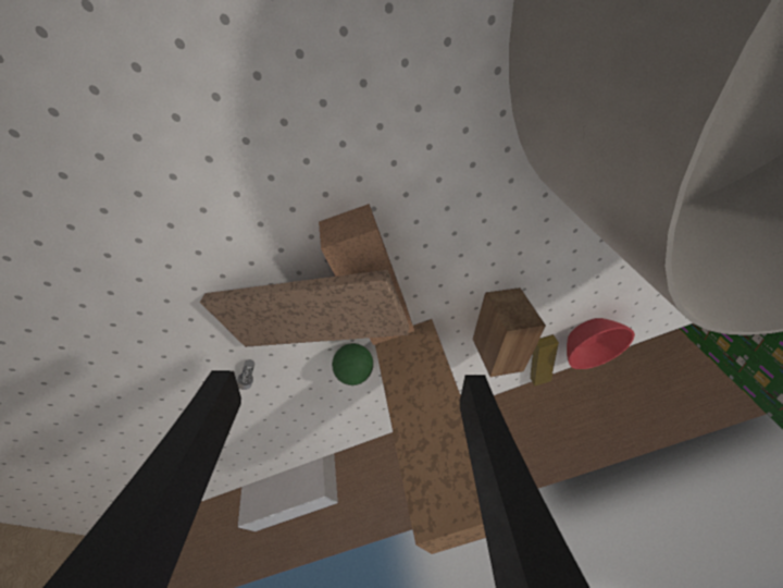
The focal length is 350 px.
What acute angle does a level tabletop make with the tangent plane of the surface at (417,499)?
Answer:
around 90°
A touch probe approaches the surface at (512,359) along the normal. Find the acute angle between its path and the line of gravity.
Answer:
around 0°
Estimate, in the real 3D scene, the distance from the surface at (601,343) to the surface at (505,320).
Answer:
around 170 mm
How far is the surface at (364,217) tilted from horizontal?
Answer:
around 90°
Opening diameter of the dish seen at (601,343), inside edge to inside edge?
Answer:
around 60 mm
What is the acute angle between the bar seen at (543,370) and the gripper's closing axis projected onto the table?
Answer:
around 74°
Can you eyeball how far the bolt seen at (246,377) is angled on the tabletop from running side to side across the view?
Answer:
around 66°
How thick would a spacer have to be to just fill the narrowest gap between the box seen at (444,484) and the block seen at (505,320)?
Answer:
around 31 mm
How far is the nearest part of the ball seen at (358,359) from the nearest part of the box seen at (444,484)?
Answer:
around 4 mm
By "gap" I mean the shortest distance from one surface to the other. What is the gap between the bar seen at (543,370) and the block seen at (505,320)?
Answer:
around 40 mm
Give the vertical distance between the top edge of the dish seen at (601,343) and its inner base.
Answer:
around 19 mm
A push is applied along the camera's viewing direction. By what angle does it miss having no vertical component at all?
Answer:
around 45°
